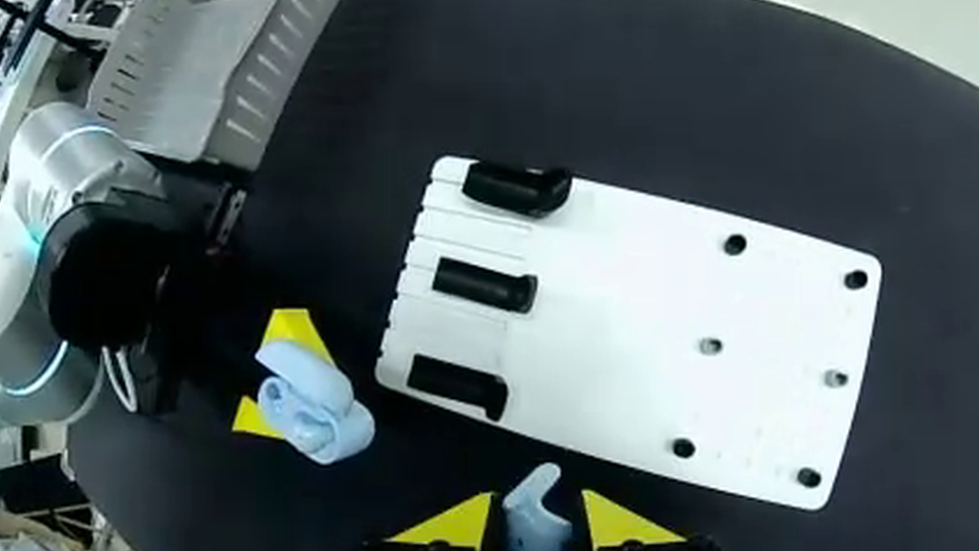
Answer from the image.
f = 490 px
(1) Would it be a mistake to say the board at <640, 352> is smaller than the case at <317, 410>?
Solution: yes
(2) Claim one: the board at <640, 352> is bigger than the case at <317, 410>. Claim two: the case at <317, 410> is bigger than the board at <640, 352>. Which claim is false, claim one or claim two?
Solution: claim two
